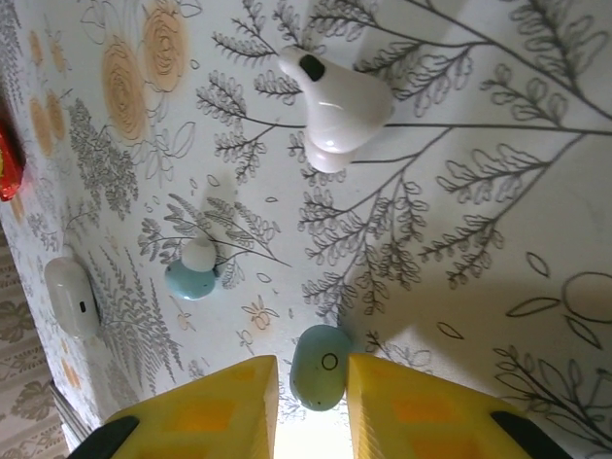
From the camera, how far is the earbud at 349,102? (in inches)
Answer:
About 2.7 inches.
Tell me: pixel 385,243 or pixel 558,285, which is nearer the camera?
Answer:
Pixel 558,285, by the look of it.
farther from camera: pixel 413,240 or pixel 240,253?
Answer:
Pixel 240,253, it's more distant.
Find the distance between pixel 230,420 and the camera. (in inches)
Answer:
About 2.5 inches.
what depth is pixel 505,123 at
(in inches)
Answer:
About 2.5 inches.
